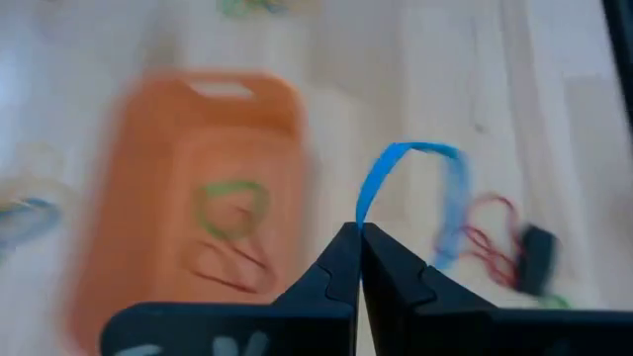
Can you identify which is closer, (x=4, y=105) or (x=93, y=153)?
(x=93, y=153)

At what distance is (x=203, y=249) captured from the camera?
280 millimetres

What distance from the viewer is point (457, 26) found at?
314 mm

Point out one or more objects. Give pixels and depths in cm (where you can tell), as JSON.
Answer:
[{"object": "thin blue rubber band", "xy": [410, 188]}, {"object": "shallow orange plastic bin", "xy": [189, 178], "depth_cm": 29.9}]

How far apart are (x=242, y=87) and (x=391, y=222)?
0.163 m

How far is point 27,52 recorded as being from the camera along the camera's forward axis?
0.367 m

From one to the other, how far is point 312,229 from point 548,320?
0.247 metres

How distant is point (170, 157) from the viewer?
0.962 feet

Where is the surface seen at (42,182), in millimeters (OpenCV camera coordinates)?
(-280, 1, 320)

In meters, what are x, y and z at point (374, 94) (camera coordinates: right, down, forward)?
(0.052, -0.083, 0.304)

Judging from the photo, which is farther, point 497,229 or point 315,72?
point 315,72

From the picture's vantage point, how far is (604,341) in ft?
0.112

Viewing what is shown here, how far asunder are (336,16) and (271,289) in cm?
27.7

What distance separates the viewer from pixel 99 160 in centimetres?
32.0

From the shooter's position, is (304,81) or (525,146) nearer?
(525,146)

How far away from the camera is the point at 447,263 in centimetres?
25.8

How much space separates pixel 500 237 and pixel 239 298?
220 mm

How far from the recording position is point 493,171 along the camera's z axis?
273mm
